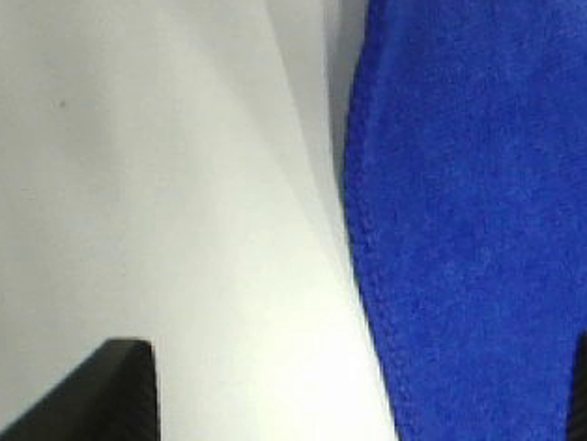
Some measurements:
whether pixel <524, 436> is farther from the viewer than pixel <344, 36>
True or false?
true
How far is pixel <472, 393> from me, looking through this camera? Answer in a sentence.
It's 0.203 m away.
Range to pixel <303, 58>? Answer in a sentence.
It's about 0.172 m away.
